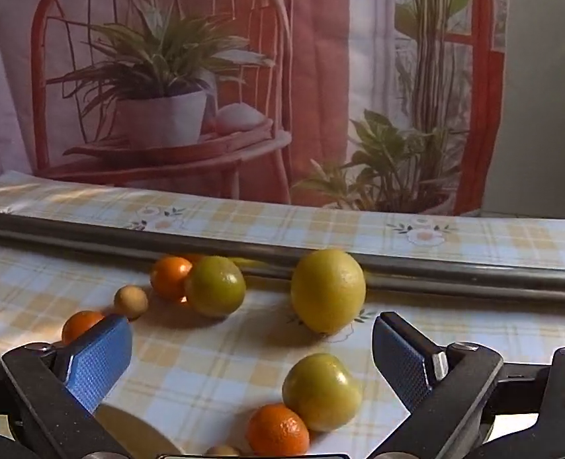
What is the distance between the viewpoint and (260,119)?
2.640ft

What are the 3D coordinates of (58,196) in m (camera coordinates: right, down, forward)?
(-0.282, -0.040, 0.579)

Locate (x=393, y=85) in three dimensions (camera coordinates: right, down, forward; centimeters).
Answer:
(20.5, -26.1, 86.7)

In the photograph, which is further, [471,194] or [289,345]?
[471,194]

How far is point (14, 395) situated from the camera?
7.4cm

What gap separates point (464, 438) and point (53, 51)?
28.54 inches

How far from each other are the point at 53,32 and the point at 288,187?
0.482 m

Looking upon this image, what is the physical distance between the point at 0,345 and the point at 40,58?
18.19 inches

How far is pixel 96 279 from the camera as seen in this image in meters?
0.424

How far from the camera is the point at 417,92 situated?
2.917ft

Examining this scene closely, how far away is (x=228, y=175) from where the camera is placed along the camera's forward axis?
32.27 inches

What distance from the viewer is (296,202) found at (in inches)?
35.82

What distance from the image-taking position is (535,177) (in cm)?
133.9

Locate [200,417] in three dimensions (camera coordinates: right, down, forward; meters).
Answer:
(-0.051, 0.120, 0.297)

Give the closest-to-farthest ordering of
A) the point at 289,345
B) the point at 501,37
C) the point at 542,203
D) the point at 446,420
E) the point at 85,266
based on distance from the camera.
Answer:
1. the point at 446,420
2. the point at 289,345
3. the point at 85,266
4. the point at 501,37
5. the point at 542,203

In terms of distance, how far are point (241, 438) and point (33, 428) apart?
23.8 centimetres

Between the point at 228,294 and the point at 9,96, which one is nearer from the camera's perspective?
the point at 228,294

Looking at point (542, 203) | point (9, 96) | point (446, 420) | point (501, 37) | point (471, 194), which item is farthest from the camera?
point (542, 203)

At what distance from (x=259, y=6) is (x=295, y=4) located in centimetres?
6.2

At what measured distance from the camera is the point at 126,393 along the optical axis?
1.021 ft

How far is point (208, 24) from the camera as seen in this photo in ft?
2.278

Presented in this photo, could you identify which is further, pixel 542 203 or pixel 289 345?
pixel 542 203

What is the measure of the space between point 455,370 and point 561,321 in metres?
0.334
